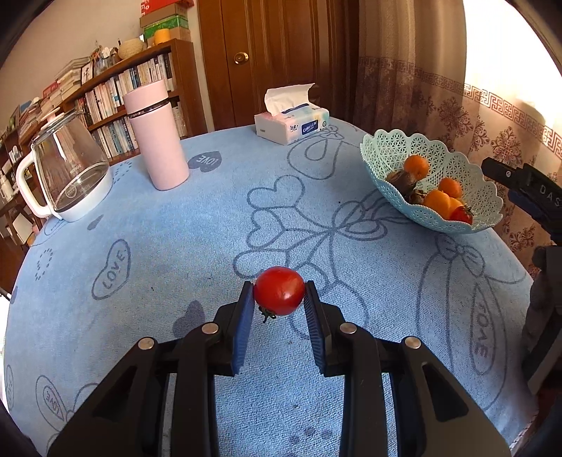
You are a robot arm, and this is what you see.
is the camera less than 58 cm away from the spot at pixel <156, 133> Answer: Yes.
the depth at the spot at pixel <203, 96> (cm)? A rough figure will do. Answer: Roughly 97 cm.
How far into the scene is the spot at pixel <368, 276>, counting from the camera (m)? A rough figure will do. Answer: Roughly 0.18 m.
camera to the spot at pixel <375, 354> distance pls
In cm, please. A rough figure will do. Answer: Roughly 6 cm.
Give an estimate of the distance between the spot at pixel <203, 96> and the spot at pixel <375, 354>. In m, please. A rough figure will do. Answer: Roughly 1.28 m.
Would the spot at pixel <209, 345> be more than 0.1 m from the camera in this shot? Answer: No.
